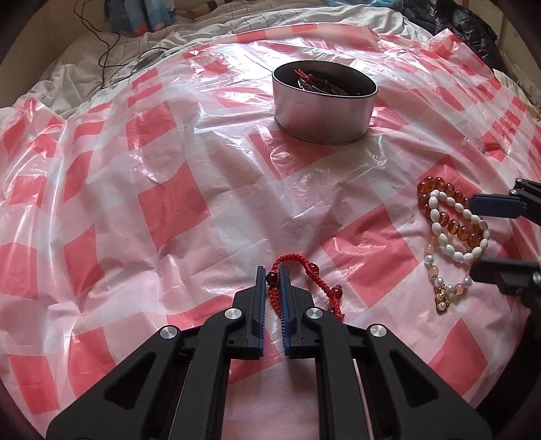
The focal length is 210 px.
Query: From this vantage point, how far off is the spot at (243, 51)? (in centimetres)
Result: 27.3 cm
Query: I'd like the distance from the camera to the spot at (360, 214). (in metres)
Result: 0.133 m
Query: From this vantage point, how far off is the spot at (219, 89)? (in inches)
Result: 8.5 in
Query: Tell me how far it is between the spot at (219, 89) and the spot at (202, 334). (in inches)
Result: 10.0 in
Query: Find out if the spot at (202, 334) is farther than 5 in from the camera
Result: no
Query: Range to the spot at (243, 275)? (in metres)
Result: 0.122 m
